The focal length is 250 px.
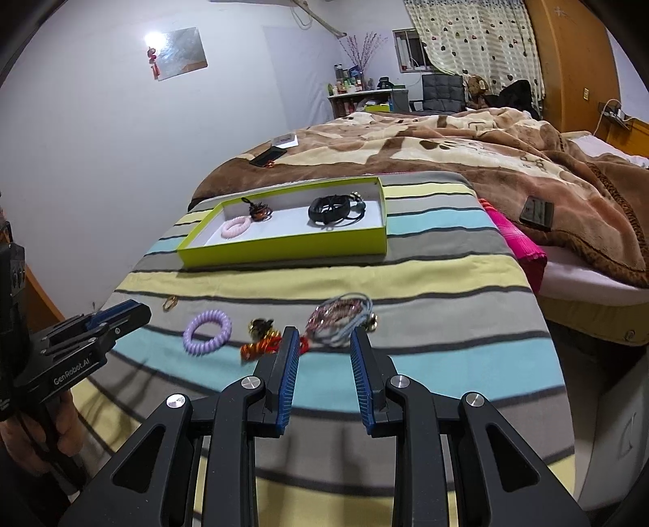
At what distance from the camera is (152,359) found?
20.2cm

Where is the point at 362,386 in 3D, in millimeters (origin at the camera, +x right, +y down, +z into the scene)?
(14, 41, 82)

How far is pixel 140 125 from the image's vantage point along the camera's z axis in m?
1.00

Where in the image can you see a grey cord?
(342, 318)

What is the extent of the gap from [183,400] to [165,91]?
1.80 meters

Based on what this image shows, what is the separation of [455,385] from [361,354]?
0.304 feet

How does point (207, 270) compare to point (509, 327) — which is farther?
point (207, 270)

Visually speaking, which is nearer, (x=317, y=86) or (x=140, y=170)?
(x=140, y=170)

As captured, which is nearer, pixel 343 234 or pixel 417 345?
pixel 417 345

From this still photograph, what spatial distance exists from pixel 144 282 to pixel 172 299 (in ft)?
0.35

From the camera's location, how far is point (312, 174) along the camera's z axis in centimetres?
65.4

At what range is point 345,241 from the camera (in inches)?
10.04

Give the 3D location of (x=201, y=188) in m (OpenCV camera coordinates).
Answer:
(-0.485, -0.337, 0.876)

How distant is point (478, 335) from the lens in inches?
6.26

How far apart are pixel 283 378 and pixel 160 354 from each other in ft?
0.66

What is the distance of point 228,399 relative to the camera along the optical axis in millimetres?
68

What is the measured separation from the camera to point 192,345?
0.20m

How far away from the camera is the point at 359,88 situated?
2.12 metres
